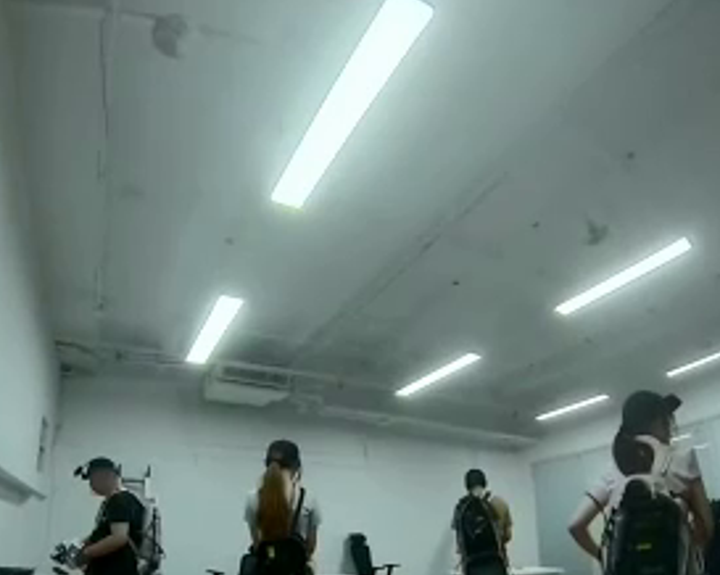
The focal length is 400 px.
(1) Give the depth of pixel <88, 304> relative to the camera.
1: 4.7 feet
2: 9.7 feet
3: 20.0 feet
4: 2.3 feet
Solution: 2
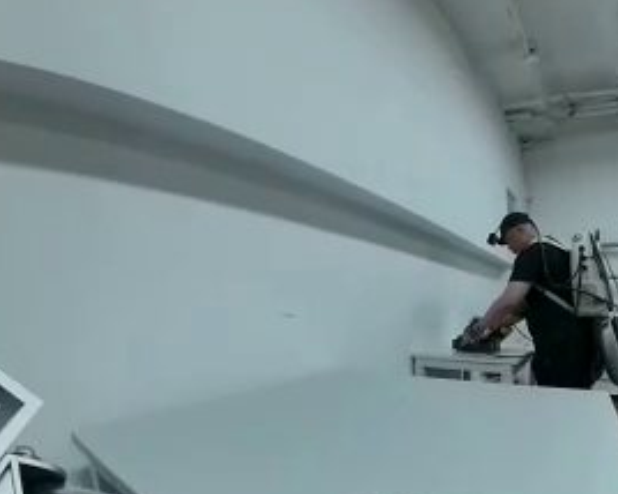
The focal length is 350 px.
(2) Give the depth of pixel <340, 442> relative to the camera.
1: 0.5 feet
2: 1.8 feet
3: 1.0 feet
4: 0.3 feet
Solution: 2
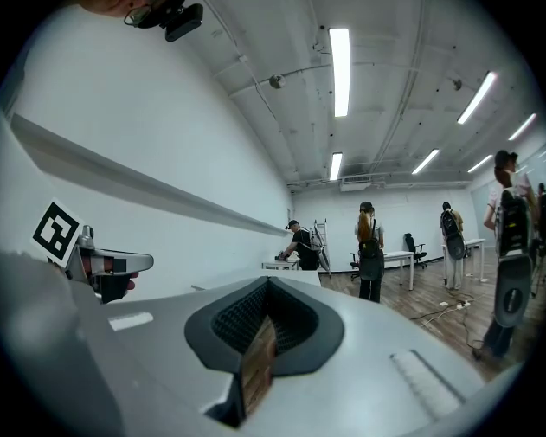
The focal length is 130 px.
(3) Give the depth of pixel <279, 155> relative to the camera.
1: 9.4 feet
2: 25.8 feet
3: 15.6 feet
Solution: 1
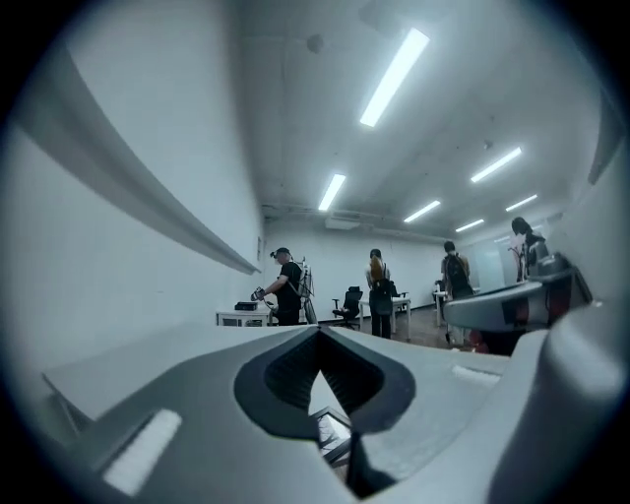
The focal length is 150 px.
(4) Give the depth of pixel <323, 288> relative to the camera.
1: 8.6 feet
2: 13.0 feet
Solution: 2
